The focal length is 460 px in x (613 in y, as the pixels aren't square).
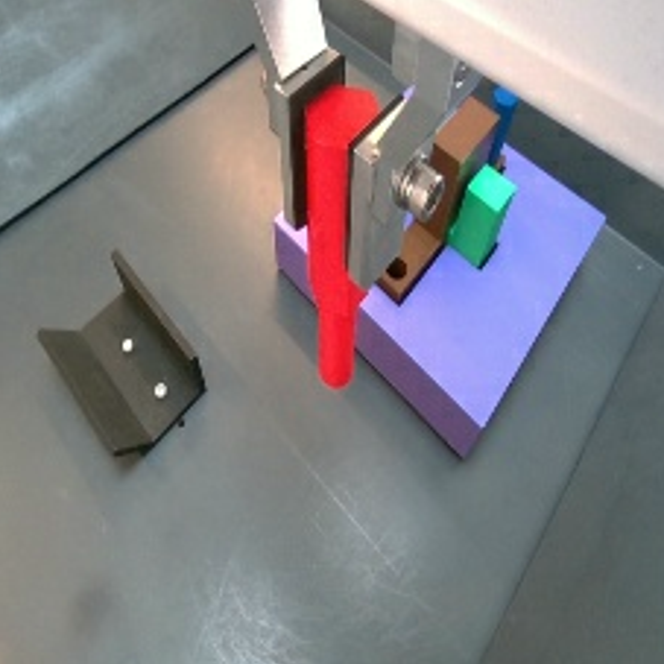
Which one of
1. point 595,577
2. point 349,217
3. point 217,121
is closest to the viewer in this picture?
point 349,217

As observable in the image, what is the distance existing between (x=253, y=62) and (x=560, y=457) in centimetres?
51.6

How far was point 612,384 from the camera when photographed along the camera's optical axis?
1.440 feet

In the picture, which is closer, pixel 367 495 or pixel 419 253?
pixel 367 495

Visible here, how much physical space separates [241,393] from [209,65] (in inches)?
14.23

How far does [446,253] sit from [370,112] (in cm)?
30.5

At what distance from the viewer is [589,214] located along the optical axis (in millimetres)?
451

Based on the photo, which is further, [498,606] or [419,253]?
[419,253]

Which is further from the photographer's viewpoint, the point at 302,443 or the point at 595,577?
the point at 302,443

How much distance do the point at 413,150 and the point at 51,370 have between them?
41.7 cm

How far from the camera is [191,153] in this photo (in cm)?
53.6

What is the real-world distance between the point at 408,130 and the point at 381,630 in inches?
12.23

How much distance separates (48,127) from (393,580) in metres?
0.50

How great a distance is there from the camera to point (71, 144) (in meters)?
0.50

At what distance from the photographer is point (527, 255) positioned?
0.42m

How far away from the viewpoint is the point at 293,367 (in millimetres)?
427

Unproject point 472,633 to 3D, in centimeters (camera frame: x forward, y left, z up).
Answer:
(34.4, -10.4, -16.9)

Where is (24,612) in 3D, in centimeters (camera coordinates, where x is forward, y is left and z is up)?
(33.0, 22.8, -15.7)

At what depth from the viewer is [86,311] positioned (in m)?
0.44

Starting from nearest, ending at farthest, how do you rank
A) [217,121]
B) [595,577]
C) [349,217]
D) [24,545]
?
1. [349,217]
2. [595,577]
3. [24,545]
4. [217,121]

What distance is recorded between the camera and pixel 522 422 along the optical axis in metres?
0.42

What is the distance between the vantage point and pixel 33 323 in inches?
16.97

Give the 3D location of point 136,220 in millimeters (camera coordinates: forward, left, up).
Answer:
(490, 215, 92)
